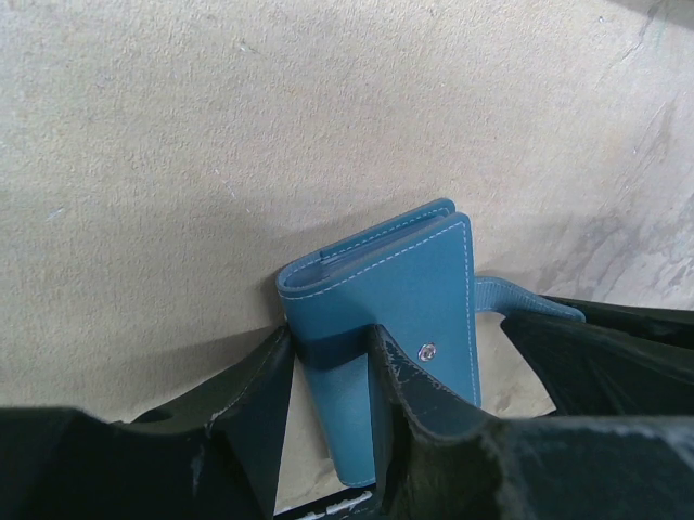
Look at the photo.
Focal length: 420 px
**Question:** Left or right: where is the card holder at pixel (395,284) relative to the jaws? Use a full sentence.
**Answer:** To grasp the card holder at pixel (395,284), the jaws have to slide right.

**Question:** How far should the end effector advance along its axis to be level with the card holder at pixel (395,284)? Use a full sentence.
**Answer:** For the fingertips to be even with the card holder at pixel (395,284), the arm must advance 1.0 centimeters.

